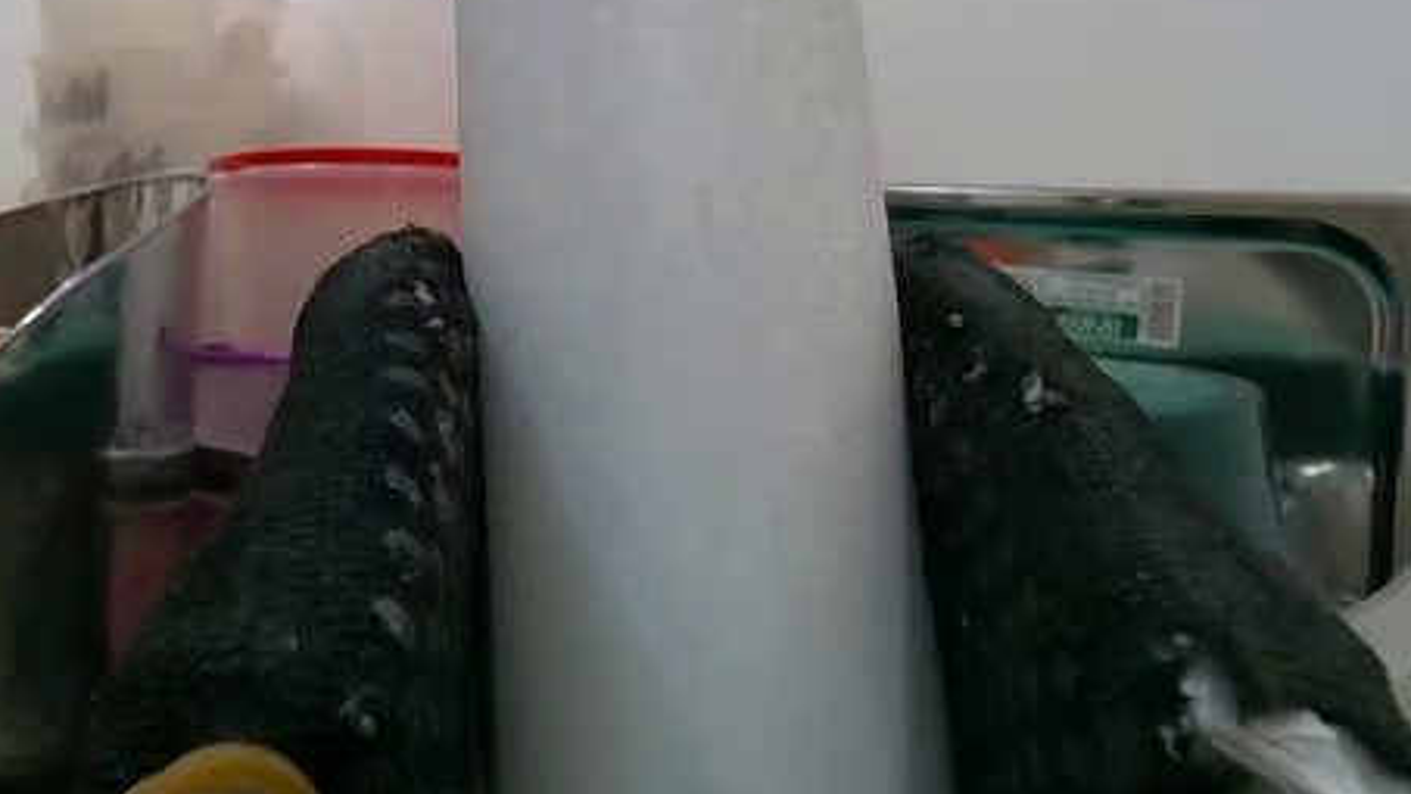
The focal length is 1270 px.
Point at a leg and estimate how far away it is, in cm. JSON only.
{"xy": [671, 259], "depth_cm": 7.9}
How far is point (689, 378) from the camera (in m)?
0.077
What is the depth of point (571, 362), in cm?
7.9
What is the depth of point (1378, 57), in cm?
54.7
